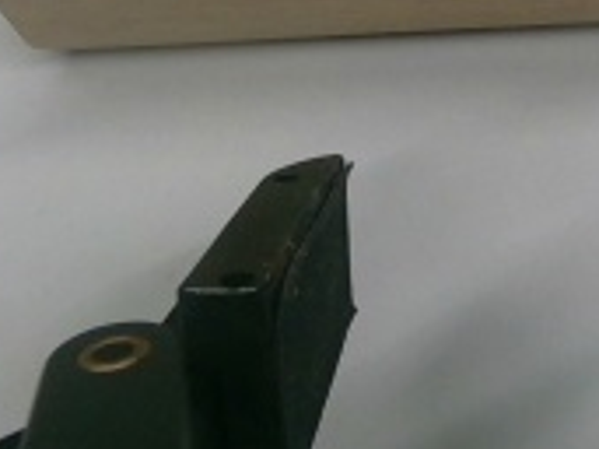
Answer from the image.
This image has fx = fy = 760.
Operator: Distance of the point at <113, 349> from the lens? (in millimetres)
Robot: 74 mm.
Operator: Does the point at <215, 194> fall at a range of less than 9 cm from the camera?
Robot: No.
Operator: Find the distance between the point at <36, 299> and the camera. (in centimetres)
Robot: 13.9 cm.
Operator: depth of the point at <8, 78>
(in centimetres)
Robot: 15.6 cm.
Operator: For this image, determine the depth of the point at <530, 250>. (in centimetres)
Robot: 13.1 cm.
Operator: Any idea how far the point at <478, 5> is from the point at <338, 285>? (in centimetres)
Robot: 6.8 cm.
